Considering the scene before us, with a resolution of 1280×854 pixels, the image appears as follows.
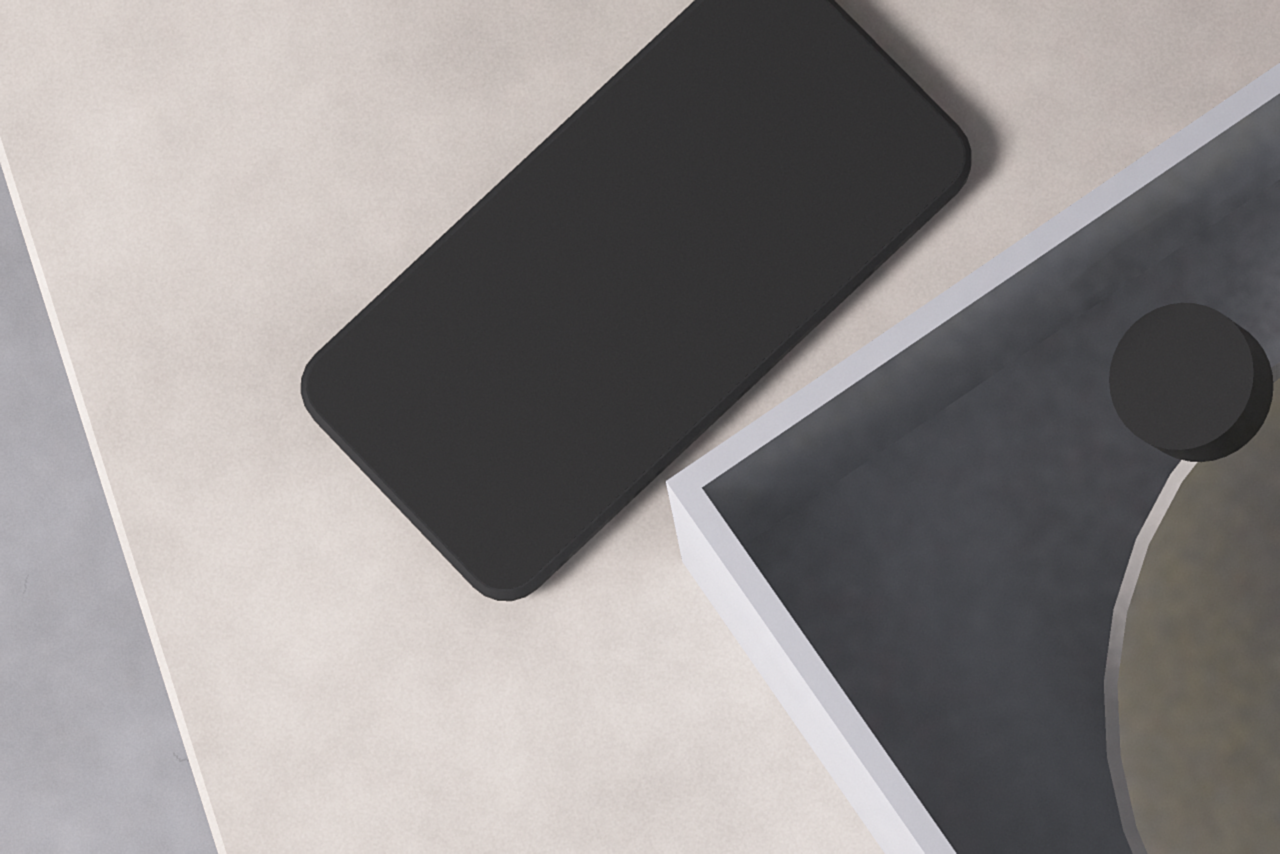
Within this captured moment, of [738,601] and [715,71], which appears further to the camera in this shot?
[715,71]

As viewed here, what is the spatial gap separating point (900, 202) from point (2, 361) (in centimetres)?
98.9

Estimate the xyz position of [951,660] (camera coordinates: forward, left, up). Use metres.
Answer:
(1.231, -0.072, -0.054)

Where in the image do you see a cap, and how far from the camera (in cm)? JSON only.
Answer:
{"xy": [1191, 382], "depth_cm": 115.5}

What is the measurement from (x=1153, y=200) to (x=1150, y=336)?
0.030 meters

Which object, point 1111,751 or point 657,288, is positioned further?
point 657,288

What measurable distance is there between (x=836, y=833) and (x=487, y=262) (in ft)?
0.514

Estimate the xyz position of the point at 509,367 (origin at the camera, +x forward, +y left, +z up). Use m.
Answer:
(1.241, 0.031, 0.014)

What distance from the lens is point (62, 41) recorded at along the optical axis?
1.267 m

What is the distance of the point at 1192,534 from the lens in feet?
3.898

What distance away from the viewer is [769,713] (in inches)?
48.56

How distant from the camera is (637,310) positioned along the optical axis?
124.2 cm

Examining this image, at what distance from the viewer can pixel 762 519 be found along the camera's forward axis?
1218 millimetres

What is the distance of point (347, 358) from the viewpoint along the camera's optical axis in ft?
4.078

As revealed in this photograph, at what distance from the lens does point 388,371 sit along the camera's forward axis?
4.075 ft

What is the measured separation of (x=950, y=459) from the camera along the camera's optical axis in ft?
4.065

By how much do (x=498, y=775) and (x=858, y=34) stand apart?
0.637 ft
